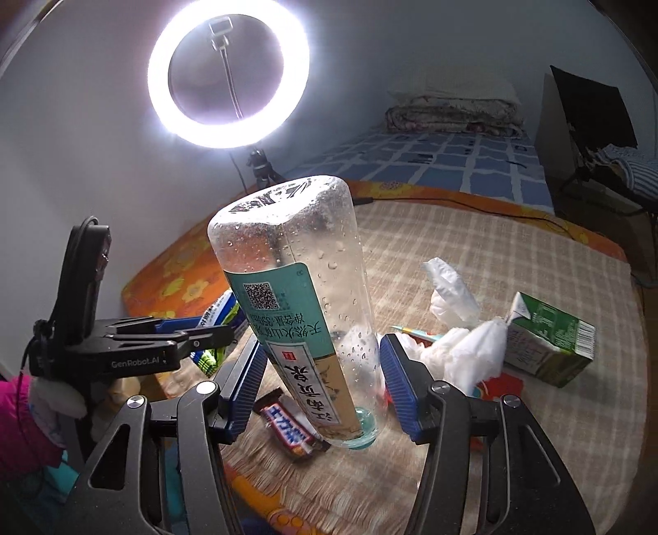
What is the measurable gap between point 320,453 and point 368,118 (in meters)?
1.489

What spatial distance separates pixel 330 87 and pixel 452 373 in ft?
4.391

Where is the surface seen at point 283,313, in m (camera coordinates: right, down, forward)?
(-0.012, 0.012, 0.078)

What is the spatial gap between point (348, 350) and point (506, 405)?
6.4cm

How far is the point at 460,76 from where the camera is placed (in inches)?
31.99

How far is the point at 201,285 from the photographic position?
1.555 ft

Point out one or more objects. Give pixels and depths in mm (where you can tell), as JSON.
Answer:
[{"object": "empty clear plastic bottle", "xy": [300, 313]}, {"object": "packet", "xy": [221, 310], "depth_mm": 216}, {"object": "ring light", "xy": [228, 74]}, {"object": "green carton", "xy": [547, 342]}, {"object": "candy bar wrapper", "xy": [288, 432], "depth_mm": 202}]

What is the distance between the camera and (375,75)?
3.485ft

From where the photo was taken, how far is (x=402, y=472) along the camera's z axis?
16.2 centimetres

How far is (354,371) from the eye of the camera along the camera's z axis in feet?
0.331

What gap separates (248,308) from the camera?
0.082 metres

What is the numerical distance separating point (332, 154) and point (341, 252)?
1072mm

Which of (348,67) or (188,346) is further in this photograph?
(348,67)

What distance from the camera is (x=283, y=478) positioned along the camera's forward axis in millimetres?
182

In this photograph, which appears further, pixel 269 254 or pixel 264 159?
pixel 264 159

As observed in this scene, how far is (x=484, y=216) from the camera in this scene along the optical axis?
375 millimetres

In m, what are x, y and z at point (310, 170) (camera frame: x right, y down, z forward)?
(-0.048, -0.393, 0.916)

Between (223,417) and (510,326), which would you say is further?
(510,326)
